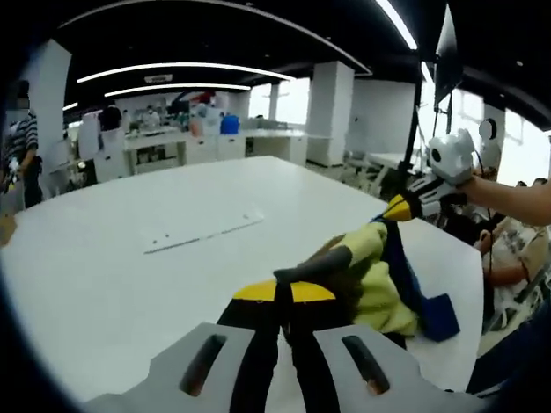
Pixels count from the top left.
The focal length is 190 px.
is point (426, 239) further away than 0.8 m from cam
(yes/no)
no

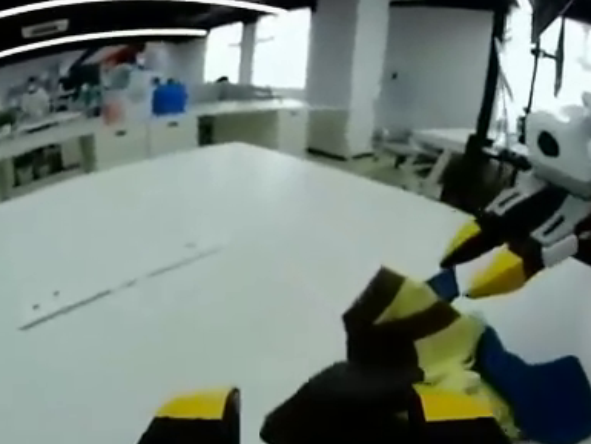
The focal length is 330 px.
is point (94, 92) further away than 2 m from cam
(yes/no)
yes

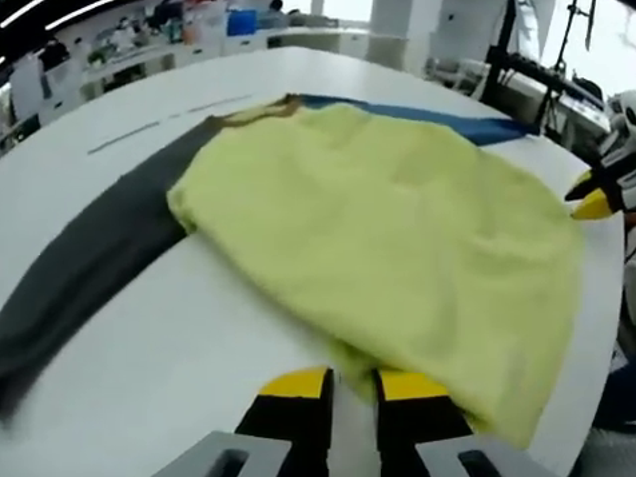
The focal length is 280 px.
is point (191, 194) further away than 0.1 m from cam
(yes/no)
yes

